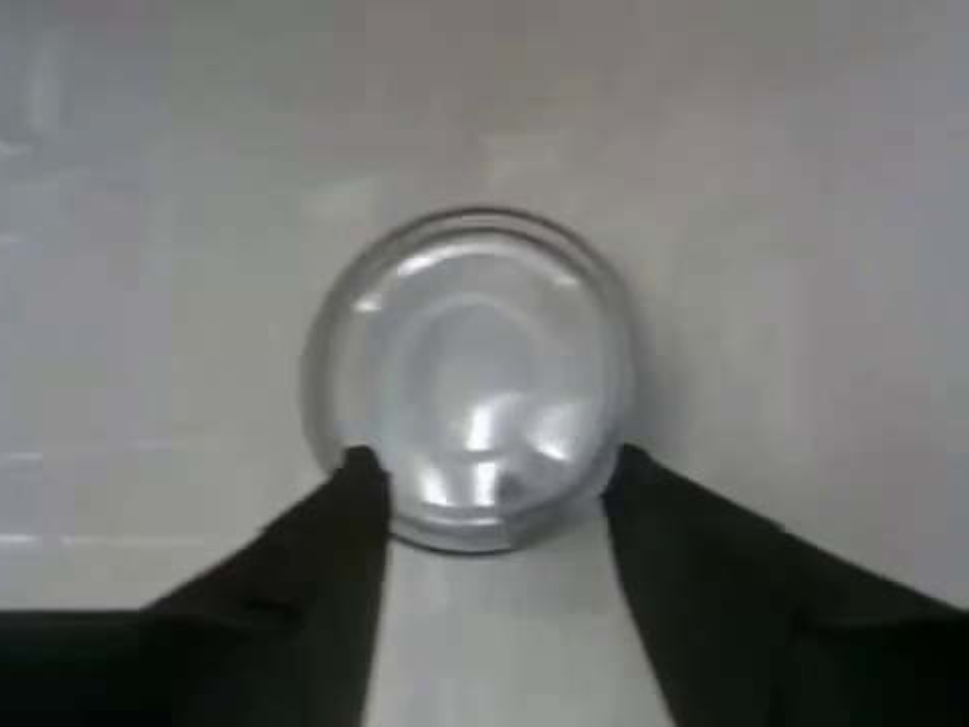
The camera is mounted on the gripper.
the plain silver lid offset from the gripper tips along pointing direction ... 8.9 cm
